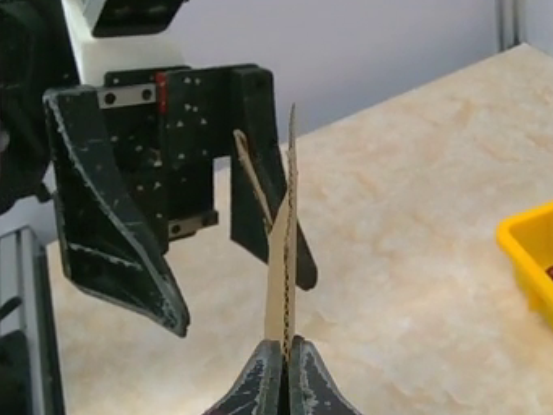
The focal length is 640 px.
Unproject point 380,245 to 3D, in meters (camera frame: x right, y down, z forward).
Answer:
(0.106, 0.039, 0.644)

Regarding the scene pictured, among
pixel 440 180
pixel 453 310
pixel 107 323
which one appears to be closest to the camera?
pixel 453 310

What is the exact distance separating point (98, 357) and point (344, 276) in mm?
256

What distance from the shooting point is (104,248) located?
0.314 metres

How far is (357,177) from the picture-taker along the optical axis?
74.7cm

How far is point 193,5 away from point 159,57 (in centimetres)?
47.5

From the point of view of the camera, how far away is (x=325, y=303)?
60.0 cm

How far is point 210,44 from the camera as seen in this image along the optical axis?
81.5cm

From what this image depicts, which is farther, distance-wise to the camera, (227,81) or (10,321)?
(10,321)

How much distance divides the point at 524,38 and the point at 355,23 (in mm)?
256

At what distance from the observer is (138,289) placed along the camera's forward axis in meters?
0.301

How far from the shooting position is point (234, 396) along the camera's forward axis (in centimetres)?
10.6

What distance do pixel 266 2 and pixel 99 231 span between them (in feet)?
1.863

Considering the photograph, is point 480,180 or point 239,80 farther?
point 480,180

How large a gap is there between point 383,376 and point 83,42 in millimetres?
346

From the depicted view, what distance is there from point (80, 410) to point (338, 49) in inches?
22.16

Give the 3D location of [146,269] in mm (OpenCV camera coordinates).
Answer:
(-59, 29, 291)

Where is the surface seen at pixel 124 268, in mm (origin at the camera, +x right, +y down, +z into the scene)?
(-73, 30, 306)

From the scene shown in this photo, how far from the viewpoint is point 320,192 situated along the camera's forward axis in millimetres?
746

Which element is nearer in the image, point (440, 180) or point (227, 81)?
point (227, 81)

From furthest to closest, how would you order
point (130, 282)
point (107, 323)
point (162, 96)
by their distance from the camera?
point (107, 323)
point (162, 96)
point (130, 282)

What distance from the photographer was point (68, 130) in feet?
0.947

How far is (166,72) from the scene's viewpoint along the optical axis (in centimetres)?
33.0
